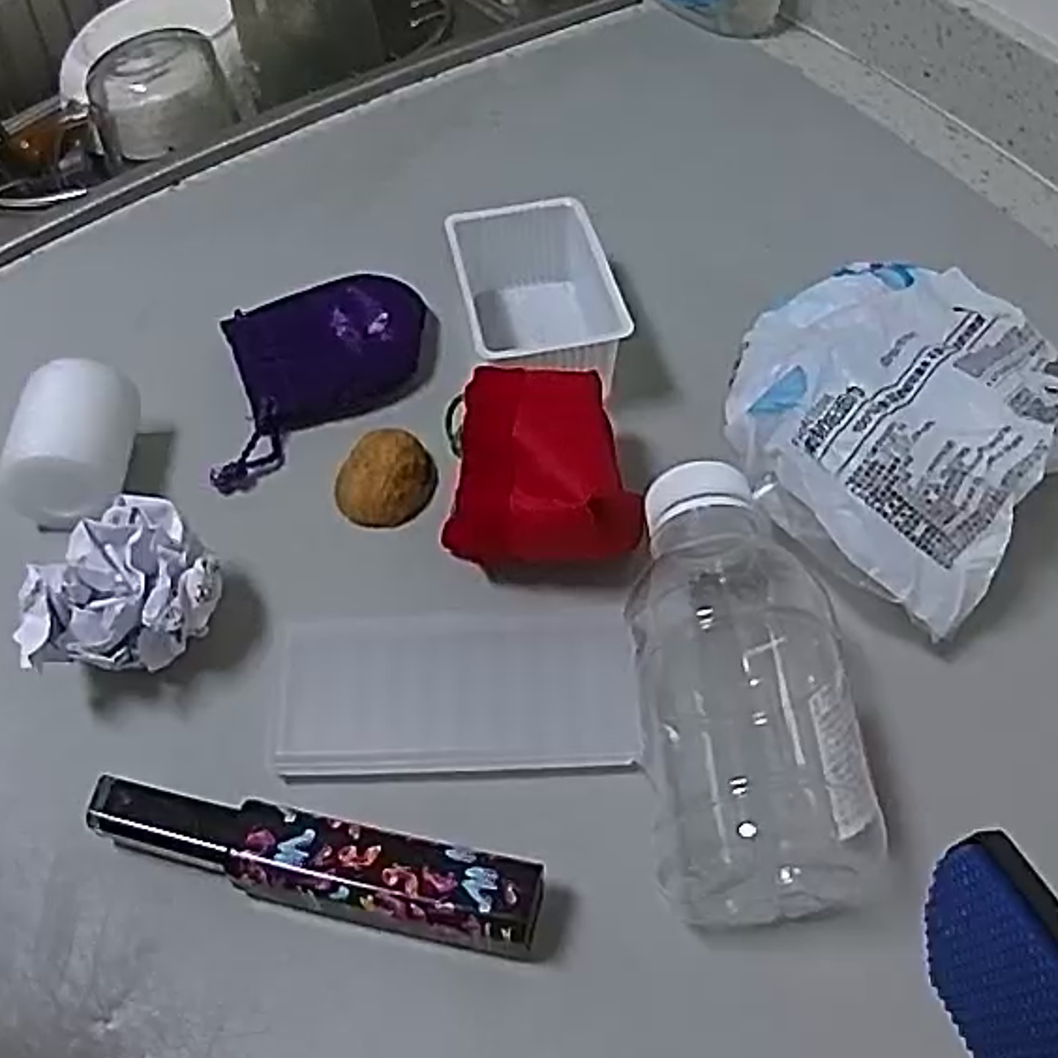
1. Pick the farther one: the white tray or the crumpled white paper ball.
The white tray.
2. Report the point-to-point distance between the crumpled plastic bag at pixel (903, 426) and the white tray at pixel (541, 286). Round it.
0.17 m.
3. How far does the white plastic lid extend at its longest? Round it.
0.10 m.
